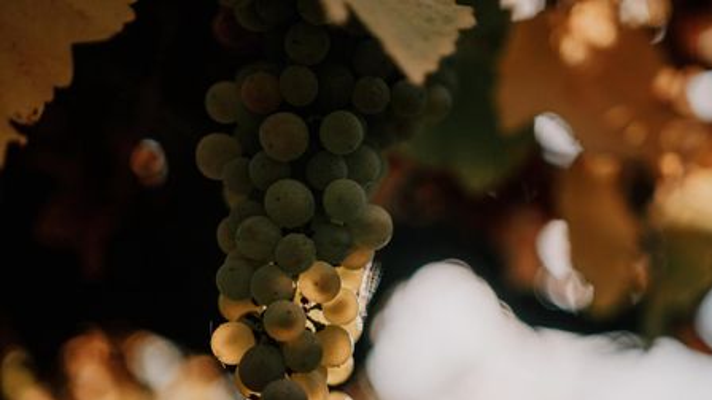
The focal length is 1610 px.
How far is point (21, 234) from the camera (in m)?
0.826
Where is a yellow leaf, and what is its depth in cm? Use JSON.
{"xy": [601, 230], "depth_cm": 73.4}
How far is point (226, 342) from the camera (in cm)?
48.9
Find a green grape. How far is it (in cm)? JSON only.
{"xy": [283, 137], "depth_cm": 50.4}
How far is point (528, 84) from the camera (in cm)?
65.8
